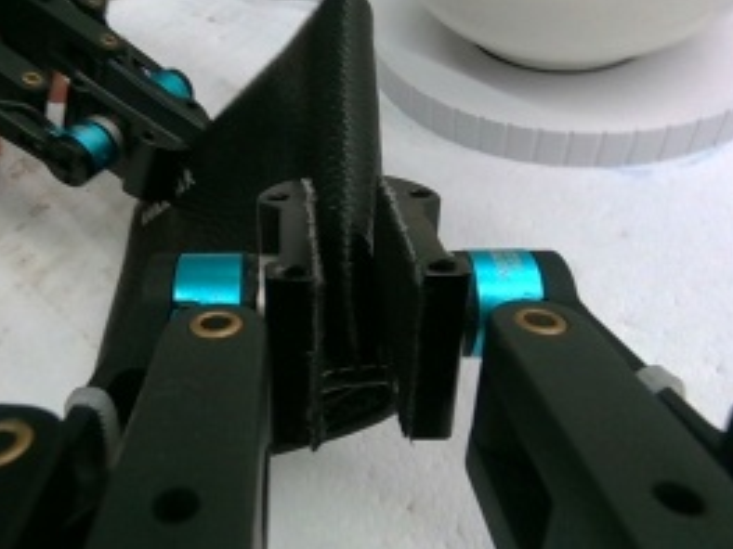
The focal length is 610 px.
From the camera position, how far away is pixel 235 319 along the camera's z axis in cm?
7.6

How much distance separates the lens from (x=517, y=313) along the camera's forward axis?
0.08 meters

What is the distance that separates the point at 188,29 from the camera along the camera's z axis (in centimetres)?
29.6

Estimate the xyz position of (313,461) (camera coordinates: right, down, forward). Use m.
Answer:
(-0.014, 0.050, 0.162)

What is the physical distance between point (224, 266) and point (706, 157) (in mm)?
190

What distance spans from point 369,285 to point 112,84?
0.405 feet

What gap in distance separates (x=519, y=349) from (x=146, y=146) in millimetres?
136

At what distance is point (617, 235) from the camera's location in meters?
0.20

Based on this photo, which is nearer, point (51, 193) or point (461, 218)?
point (461, 218)

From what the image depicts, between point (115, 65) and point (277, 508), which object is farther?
point (115, 65)

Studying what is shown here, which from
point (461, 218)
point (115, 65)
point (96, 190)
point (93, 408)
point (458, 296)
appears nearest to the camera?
point (93, 408)

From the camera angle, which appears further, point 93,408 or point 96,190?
point 96,190

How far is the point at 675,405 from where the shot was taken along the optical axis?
0.07 meters

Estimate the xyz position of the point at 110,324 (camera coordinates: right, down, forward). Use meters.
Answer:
(-0.082, 0.016, 0.187)

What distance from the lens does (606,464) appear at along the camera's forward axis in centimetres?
5.6

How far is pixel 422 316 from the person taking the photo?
0.09m

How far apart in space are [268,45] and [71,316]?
158 millimetres

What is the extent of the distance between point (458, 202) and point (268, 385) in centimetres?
15.2

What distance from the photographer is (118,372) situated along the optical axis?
0.236ft

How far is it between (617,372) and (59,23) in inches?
7.44

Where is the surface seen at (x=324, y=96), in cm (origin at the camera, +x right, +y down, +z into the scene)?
(-1.0, -4.0, 13.6)

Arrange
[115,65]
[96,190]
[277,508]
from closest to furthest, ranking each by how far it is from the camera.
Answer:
1. [277,508]
2. [115,65]
3. [96,190]

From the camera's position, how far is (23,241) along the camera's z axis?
0.22m
